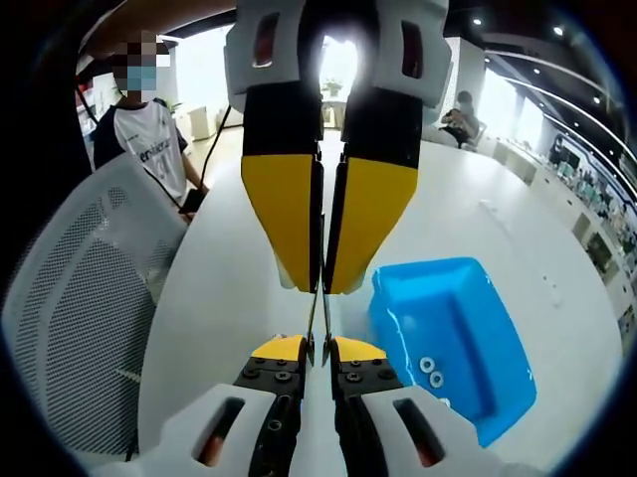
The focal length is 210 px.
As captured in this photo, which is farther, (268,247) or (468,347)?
(268,247)

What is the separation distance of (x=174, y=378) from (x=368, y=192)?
0.687ft

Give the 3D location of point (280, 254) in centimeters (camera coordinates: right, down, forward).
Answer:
(-1.3, 0.4, 6.6)

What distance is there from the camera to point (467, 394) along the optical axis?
4.66 inches

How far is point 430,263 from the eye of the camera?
0.17 m

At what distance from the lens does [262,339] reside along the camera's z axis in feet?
0.55

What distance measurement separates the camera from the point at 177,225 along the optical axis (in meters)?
0.26

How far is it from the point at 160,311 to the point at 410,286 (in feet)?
0.85

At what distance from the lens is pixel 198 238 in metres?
0.26

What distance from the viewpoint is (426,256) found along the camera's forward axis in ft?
0.81

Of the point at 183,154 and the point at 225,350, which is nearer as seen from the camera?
the point at 225,350

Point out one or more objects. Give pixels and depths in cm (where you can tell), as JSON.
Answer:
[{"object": "container", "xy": [468, 299], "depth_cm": 17.6}, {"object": "tweezers", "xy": [313, 317]}]

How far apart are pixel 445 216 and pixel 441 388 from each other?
0.921 feet

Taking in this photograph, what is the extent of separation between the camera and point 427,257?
24.6 centimetres

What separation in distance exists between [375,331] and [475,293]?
11.1cm

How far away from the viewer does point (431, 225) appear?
29.8cm

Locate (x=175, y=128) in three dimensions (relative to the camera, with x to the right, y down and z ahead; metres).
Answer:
(-0.598, -0.471, 0.618)

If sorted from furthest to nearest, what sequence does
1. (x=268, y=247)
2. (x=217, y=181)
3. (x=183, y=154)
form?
(x=183, y=154) → (x=217, y=181) → (x=268, y=247)
